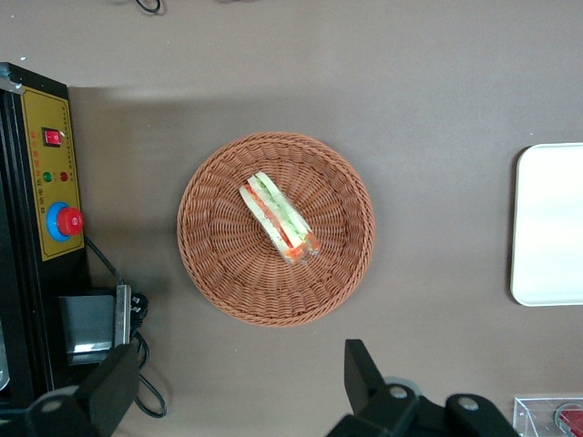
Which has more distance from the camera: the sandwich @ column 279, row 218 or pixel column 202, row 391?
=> Pixel column 202, row 391.
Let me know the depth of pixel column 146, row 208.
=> Around 57.8 centimeters.
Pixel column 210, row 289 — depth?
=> Around 54.6 centimeters.
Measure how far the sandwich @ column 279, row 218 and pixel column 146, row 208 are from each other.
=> Around 24.9 centimeters.
